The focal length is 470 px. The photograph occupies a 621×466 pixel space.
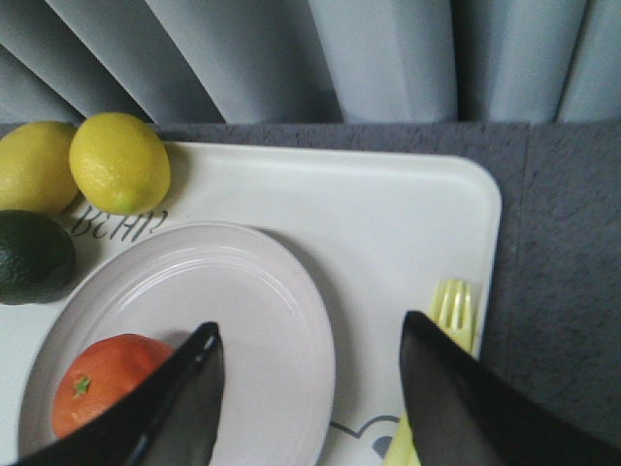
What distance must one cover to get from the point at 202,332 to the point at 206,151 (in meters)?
0.276

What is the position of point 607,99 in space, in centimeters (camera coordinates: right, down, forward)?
(16.8, -7.0, 27.4)

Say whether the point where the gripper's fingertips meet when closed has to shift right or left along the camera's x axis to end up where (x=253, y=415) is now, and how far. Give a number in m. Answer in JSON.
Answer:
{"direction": "left", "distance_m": 0.033}

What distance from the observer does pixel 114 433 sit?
0.070m

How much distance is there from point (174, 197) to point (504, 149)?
0.762 ft

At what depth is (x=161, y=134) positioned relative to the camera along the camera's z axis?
402 millimetres

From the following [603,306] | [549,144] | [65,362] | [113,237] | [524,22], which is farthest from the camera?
[113,237]

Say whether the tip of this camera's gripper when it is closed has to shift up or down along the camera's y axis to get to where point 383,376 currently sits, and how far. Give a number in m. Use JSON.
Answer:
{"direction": "down", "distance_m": 0.047}

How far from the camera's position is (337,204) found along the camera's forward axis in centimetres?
30.6

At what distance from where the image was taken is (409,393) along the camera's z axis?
108mm

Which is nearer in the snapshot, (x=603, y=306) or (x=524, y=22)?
(x=603, y=306)

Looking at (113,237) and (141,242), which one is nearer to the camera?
(141,242)

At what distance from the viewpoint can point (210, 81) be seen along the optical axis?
0.365m

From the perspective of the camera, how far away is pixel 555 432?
67mm

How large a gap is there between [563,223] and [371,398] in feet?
0.450

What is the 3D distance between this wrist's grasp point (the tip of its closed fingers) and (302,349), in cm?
15.5

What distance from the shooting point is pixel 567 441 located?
0.064 metres

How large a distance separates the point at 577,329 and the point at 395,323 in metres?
0.087

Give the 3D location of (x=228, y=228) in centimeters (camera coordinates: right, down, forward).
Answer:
(-5.6, 0.4, 31.1)

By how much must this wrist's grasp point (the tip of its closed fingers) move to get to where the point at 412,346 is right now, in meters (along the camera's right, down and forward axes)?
(0.021, -0.005, -0.014)

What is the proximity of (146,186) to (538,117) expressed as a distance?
26.3cm

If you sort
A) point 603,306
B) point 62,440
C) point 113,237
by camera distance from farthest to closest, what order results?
point 113,237
point 603,306
point 62,440

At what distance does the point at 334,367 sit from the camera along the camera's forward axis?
239 millimetres

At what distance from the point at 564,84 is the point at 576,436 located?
269 millimetres

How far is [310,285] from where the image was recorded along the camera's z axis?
0.272 metres

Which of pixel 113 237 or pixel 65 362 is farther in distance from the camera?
pixel 113 237

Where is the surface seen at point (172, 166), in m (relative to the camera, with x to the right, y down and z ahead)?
(-0.112, -0.044, 0.376)
